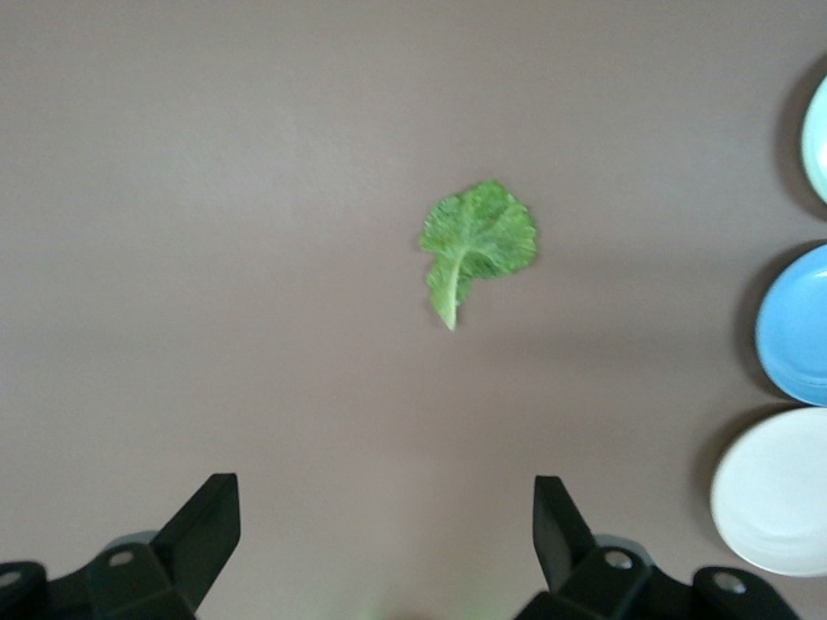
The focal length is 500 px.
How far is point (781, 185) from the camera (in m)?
0.558
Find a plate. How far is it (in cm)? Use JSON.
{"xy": [770, 477], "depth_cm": 62.3}
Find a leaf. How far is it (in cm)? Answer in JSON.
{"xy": [478, 233], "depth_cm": 57.4}
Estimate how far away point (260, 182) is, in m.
0.591
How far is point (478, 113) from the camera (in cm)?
56.1
